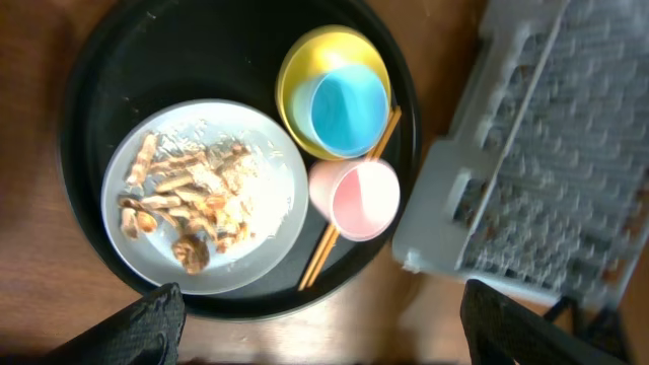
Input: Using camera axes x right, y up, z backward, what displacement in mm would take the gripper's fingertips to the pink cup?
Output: (31, 24, -234)
